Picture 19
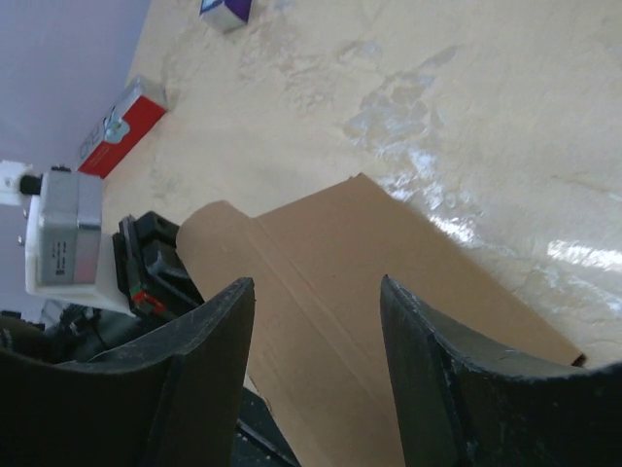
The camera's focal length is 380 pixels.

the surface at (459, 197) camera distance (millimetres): 285
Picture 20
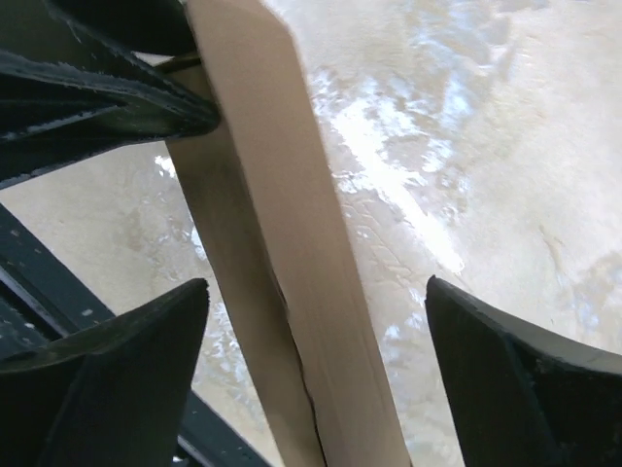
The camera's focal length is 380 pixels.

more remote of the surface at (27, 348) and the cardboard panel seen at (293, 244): surface at (27, 348)
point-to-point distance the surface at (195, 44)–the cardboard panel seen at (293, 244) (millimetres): 75
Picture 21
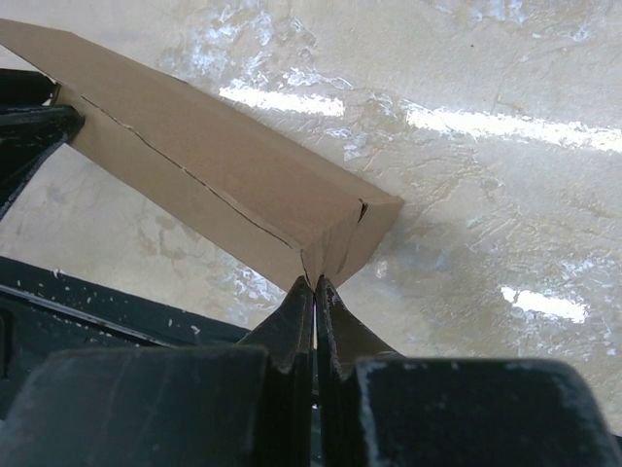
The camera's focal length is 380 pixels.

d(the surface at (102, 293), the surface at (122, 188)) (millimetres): 96
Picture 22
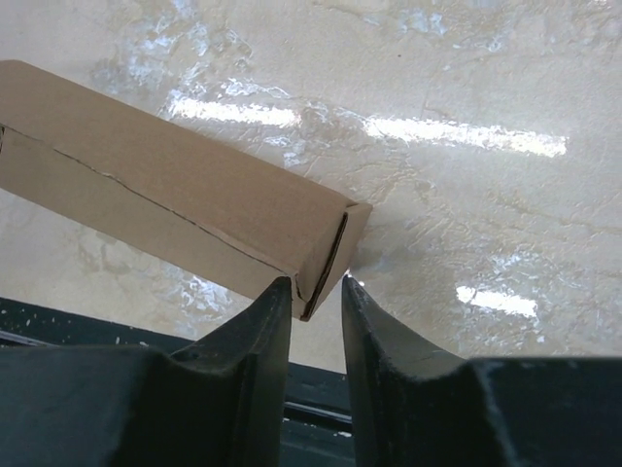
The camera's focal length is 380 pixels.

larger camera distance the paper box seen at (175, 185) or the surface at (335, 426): surface at (335, 426)
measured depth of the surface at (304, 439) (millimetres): 269
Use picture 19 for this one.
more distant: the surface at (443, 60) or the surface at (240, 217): surface at (443, 60)
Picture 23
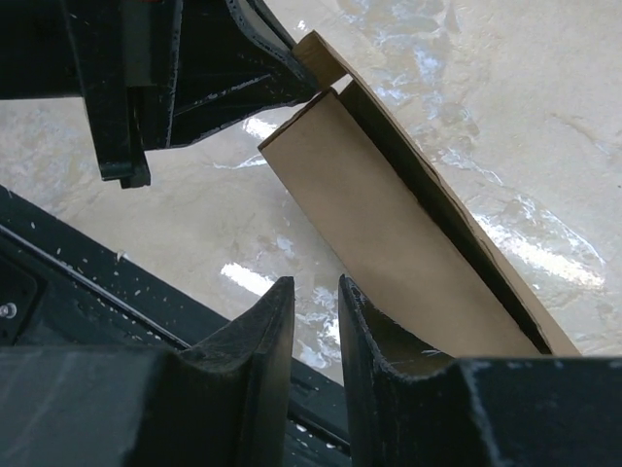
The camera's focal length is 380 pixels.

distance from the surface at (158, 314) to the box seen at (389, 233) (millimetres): 218
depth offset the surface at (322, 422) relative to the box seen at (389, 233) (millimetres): 91
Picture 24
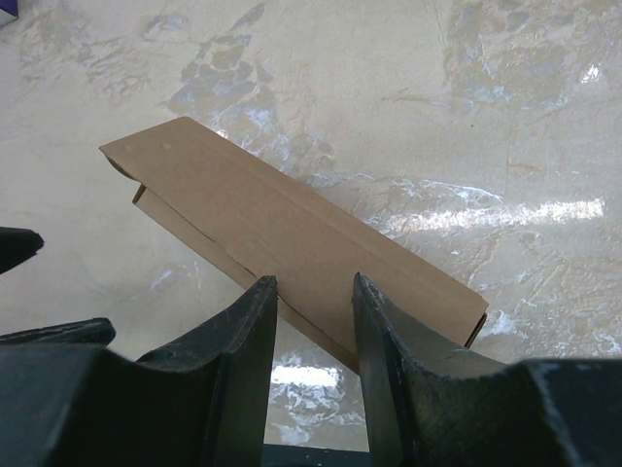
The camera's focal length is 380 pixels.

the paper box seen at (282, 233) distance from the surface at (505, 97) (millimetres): 182
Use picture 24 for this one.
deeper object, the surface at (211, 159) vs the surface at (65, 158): surface at (65, 158)
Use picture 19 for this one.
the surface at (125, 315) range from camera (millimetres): 219
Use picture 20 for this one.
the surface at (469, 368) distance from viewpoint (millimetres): 105
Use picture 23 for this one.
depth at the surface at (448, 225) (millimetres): 187
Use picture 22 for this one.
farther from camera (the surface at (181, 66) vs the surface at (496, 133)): surface at (181, 66)
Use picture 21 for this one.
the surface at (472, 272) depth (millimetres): 232
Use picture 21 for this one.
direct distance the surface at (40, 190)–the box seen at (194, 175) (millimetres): 262
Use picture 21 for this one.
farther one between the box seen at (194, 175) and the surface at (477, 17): surface at (477, 17)
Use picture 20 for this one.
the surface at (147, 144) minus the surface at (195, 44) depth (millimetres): 92
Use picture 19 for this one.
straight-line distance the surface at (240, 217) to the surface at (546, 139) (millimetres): 213
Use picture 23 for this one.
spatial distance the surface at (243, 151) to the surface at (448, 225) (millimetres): 183
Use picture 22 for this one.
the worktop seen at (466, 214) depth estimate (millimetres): 231
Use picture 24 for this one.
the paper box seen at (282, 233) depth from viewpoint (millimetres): 162
